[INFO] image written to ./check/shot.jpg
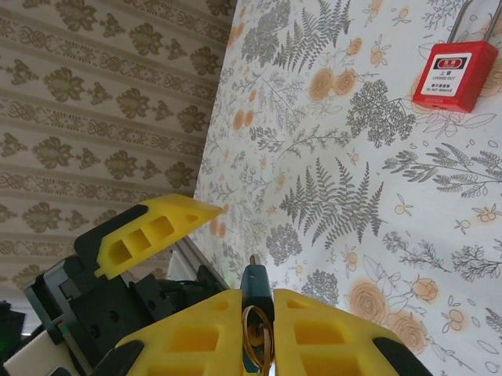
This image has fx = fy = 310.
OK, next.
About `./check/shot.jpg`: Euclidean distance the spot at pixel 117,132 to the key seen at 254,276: 66.9 cm
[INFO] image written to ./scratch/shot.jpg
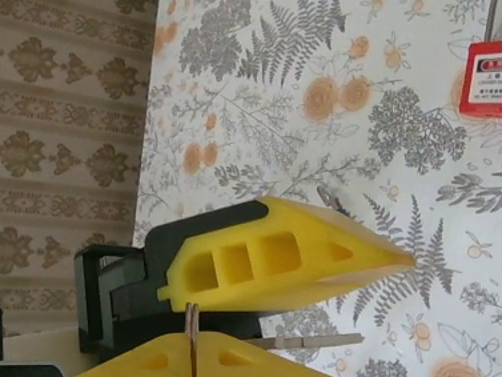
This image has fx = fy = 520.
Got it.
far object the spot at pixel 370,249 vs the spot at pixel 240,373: the spot at pixel 370,249
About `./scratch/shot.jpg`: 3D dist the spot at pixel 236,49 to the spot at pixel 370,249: 48.6 cm
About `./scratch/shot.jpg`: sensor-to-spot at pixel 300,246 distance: 13.8 cm
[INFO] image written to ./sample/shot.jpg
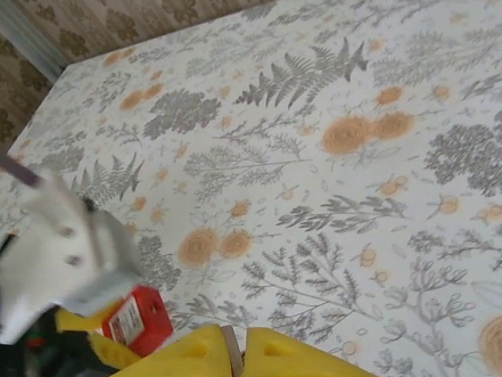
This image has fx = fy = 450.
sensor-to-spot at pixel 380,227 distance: 34.3 cm
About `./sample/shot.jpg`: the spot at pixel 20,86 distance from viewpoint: 87.5 cm
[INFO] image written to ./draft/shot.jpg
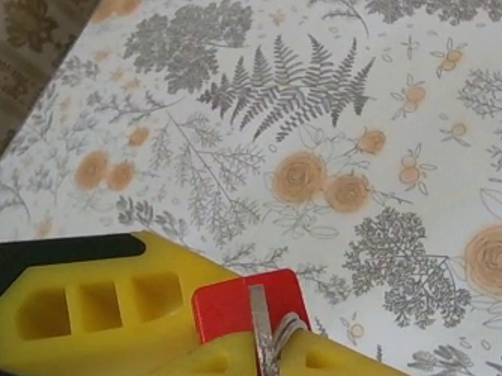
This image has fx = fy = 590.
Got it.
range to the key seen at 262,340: 8.7 cm
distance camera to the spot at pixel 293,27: 48.5 cm
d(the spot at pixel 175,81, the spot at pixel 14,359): 43.5 cm
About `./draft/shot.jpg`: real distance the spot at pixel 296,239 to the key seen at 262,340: 31.2 cm
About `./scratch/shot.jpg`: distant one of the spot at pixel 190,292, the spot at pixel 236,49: the spot at pixel 236,49
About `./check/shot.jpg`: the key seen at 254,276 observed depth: 10.1 cm
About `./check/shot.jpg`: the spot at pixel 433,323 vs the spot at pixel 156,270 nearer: the spot at pixel 433,323
